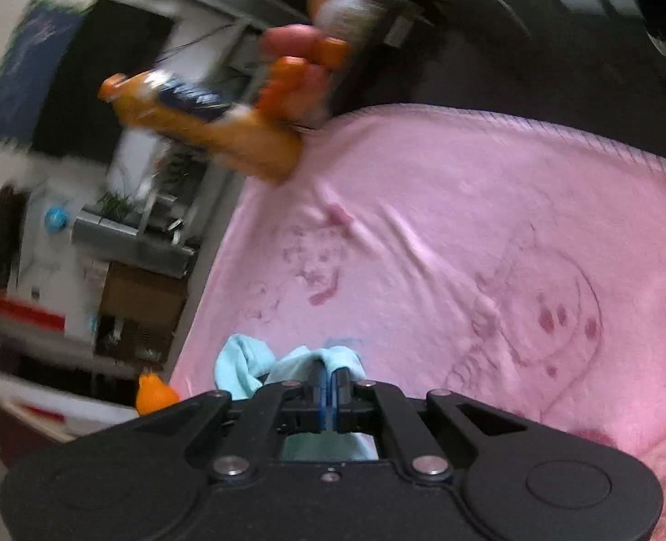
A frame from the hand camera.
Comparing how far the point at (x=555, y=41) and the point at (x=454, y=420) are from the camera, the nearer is the point at (x=454, y=420).
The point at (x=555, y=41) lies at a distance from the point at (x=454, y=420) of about 28.5 cm.
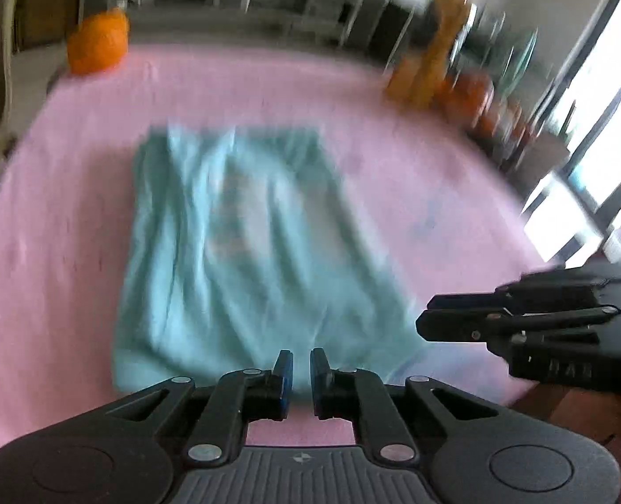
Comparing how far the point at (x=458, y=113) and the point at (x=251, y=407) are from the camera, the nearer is the point at (x=251, y=407).
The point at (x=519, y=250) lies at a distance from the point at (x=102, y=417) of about 52.7 cm.
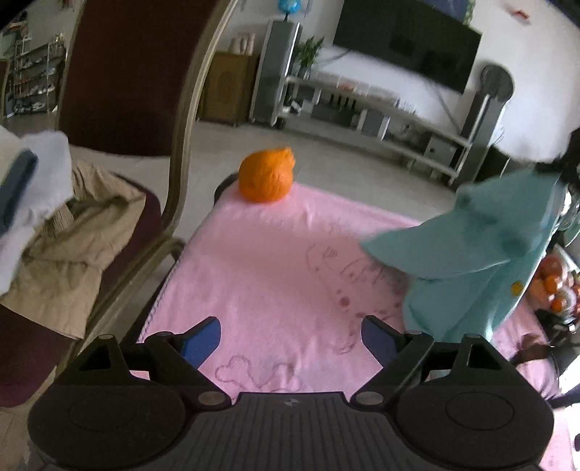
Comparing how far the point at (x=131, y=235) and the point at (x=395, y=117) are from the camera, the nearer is the point at (x=131, y=235).
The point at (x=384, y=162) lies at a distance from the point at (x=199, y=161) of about 147.2 cm.
